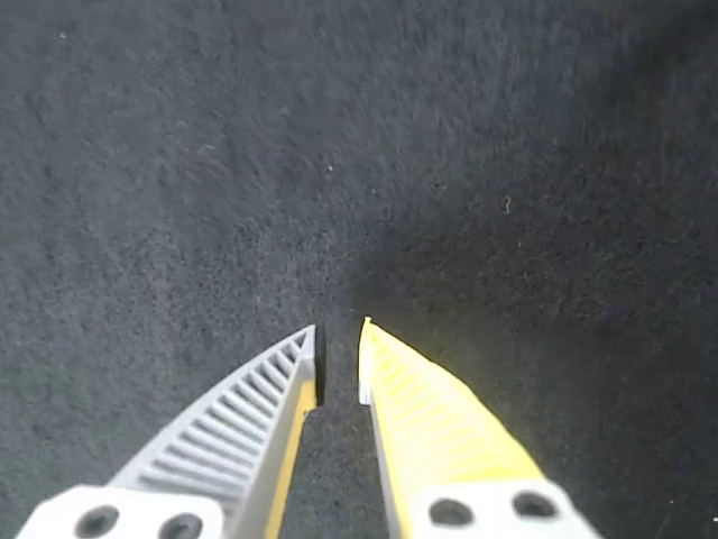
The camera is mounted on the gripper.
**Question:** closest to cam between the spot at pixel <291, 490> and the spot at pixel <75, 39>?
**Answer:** The spot at pixel <75, 39>

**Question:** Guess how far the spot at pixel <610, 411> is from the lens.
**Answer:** 14.1 centimeters

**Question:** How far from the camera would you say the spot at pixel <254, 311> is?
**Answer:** 14.0 centimeters

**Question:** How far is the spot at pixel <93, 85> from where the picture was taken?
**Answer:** 13.1 centimeters

